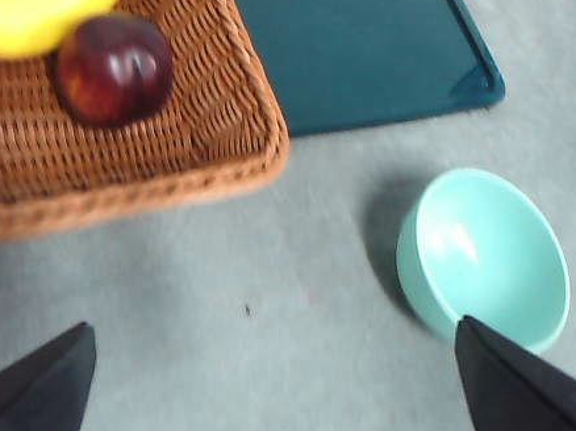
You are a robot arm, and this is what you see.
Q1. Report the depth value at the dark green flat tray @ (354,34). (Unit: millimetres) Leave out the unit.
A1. 490

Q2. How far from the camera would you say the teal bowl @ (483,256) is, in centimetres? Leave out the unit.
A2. 44.9

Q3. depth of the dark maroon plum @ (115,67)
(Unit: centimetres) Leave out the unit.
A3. 30.5

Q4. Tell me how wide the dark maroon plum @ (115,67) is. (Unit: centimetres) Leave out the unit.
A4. 6.6

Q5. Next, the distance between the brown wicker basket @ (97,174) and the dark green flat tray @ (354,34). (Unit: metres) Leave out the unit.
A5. 0.251

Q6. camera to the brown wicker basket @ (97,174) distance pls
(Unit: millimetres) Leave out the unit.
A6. 345

